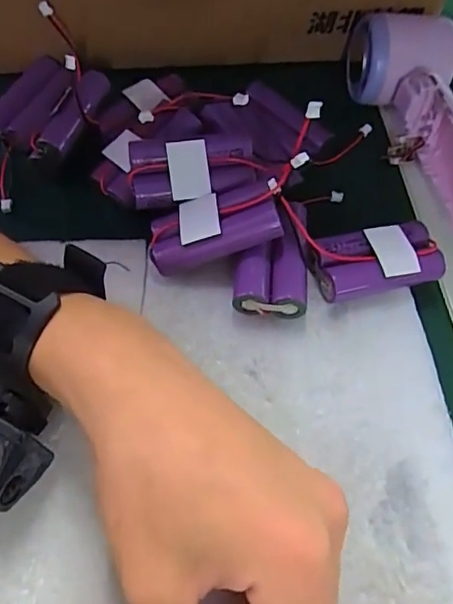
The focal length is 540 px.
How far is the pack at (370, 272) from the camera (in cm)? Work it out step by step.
Opposite edges: (312, 273), (438, 248)
Actual span ≈ 6.8 cm
Span in the image = √((438 − 312)² + (273 − 248)²) = 128 px
Depth = focal length × actual span ÷ span in the image = 540 × 6.8 ÷ 128 = 28.7 cm
